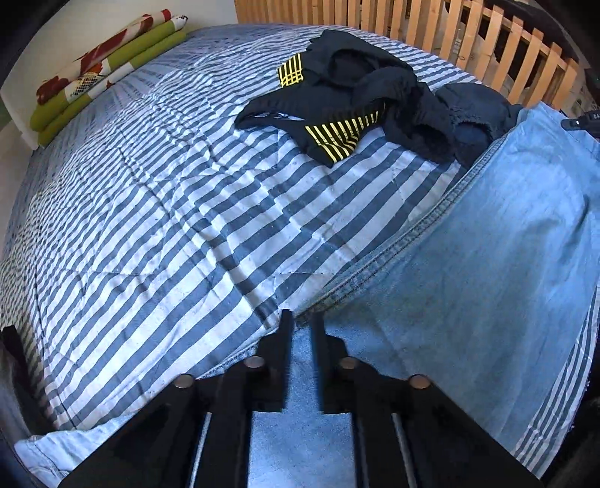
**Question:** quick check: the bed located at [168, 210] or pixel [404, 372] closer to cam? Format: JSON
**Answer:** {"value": "pixel [404, 372]"}

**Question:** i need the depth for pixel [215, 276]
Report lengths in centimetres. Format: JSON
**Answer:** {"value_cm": 16.3}

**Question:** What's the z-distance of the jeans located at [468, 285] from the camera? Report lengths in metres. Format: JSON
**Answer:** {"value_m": 0.140}

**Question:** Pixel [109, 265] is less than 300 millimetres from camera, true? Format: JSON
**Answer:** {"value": true}

